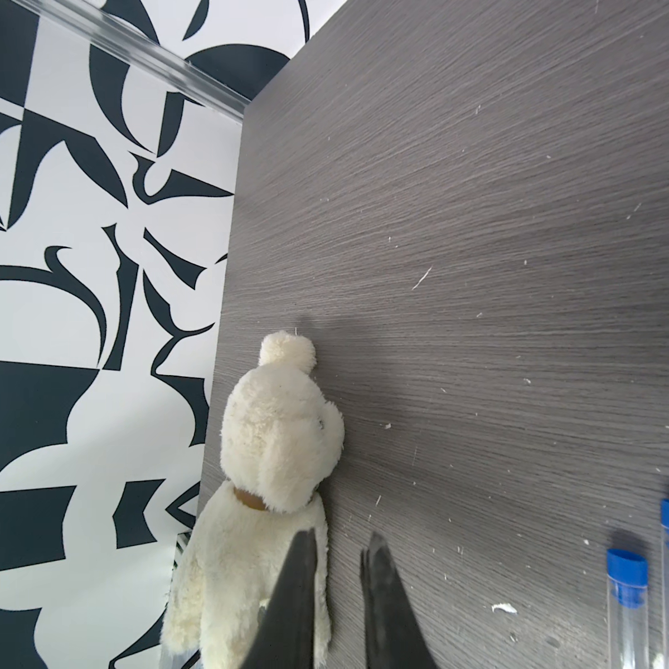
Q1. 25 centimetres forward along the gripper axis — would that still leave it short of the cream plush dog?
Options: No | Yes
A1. No

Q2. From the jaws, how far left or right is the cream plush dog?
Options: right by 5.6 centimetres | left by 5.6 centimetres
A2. left by 5.6 centimetres

